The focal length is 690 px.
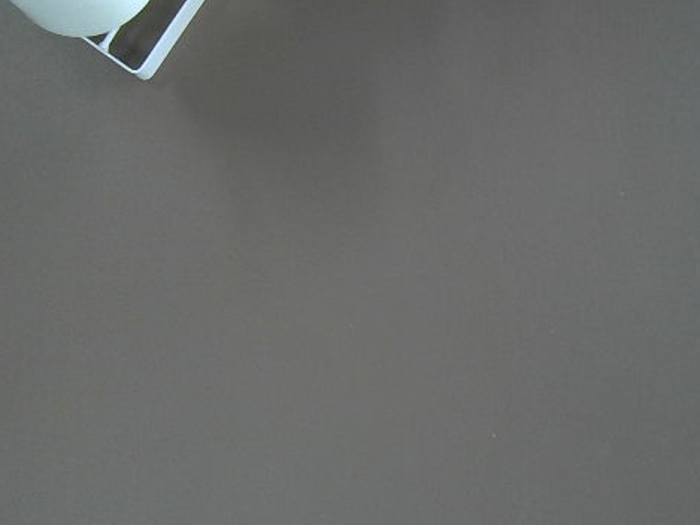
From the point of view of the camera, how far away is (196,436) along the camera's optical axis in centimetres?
38.0

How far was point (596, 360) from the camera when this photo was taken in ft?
1.18

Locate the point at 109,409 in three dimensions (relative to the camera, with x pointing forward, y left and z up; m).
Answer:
(0.385, 0.131, -0.080)

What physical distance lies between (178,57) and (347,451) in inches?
9.11

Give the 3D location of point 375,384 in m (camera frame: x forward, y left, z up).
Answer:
(0.371, -0.014, -0.065)

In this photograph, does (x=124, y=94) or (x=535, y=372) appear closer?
(x=535, y=372)

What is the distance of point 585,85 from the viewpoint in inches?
14.27

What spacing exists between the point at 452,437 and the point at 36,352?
23.2 centimetres

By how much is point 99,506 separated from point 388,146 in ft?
0.82

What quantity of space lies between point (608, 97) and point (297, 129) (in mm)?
166

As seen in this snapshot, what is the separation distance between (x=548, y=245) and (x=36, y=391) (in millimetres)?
289

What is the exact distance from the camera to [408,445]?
368 mm

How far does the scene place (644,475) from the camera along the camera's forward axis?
0.35 metres

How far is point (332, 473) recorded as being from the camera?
372 millimetres

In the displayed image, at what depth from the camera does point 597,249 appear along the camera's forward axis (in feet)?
1.18

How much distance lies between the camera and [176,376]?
38.2 centimetres

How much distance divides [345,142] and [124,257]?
0.14 metres

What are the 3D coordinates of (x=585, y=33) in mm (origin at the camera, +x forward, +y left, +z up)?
(363, -125, 121)

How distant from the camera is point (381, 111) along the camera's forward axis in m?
0.37

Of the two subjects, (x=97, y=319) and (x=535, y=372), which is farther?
(x=97, y=319)
